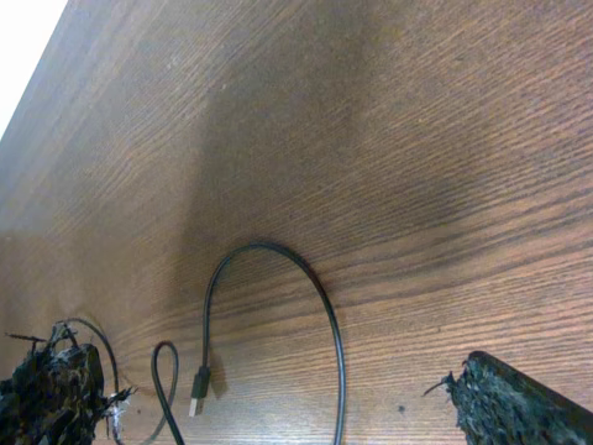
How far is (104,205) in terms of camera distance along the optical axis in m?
0.414

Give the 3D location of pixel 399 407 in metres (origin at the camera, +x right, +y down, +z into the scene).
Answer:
(0.052, 0.094, 0.205)

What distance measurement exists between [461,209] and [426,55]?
7.5 centimetres

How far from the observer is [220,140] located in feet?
0.952

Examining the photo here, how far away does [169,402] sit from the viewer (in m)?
0.344

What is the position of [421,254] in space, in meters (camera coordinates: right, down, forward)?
(0.060, 0.015, 0.195)

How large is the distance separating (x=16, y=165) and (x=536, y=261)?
0.704 metres

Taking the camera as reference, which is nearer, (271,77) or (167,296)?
(271,77)

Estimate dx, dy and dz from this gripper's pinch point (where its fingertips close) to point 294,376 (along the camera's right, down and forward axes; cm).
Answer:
(0.2, 6.1, 15.5)

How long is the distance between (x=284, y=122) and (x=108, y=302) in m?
0.292

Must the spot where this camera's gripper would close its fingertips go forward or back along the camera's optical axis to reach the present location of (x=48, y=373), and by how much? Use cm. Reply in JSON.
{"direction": "back", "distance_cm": 2.1}

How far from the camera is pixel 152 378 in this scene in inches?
14.22

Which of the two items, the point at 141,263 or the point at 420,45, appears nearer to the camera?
the point at 420,45

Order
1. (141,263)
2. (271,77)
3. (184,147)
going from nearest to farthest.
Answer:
(271,77) → (184,147) → (141,263)

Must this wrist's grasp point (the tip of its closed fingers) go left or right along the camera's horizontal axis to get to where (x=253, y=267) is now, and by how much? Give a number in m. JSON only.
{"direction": "left", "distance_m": 0.026}

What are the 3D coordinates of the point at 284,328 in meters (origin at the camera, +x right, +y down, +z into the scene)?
(-0.008, 0.067, 0.254)

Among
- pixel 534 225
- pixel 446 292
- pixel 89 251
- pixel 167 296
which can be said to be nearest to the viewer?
pixel 534 225

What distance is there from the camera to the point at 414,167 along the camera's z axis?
0.196 metres

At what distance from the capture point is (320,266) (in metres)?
0.234

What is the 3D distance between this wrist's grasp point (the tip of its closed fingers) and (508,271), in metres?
0.120

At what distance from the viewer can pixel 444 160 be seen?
18.7 centimetres

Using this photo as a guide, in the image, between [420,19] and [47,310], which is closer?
[420,19]

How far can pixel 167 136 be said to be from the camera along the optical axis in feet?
1.097

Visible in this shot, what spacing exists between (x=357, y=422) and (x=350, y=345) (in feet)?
0.138

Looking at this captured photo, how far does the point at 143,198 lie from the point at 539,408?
1.141 ft

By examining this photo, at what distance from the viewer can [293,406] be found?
9.89 inches

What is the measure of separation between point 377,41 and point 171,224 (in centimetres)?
21.6
